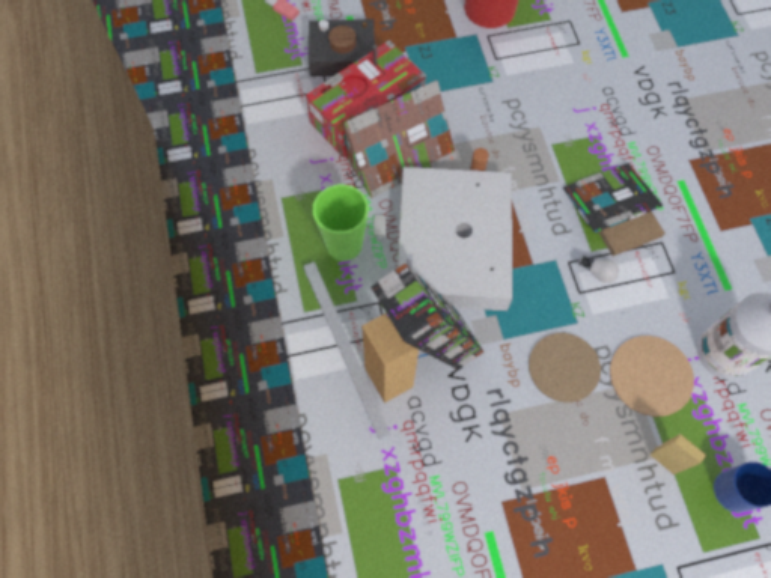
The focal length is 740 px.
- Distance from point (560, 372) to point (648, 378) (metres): 0.104 meters
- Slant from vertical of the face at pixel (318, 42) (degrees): 90 degrees
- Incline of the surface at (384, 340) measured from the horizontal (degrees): 0 degrees
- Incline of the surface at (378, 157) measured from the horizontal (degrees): 55 degrees
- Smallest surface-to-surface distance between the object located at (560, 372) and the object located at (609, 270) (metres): 0.078 meters
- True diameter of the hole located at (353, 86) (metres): 0.038 meters
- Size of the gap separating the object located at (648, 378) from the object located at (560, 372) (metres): 0.011 meters
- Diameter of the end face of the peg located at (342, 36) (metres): 0.037 meters
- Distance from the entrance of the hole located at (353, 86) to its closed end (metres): 0.008 meters
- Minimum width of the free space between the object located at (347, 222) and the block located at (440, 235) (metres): 0.043 meters
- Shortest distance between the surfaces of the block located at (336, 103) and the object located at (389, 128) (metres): 0.008 meters
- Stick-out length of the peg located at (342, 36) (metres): 0.013 meters
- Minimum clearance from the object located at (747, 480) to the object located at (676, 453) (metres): 0.041 meters
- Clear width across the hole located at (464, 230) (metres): 0.022 meters
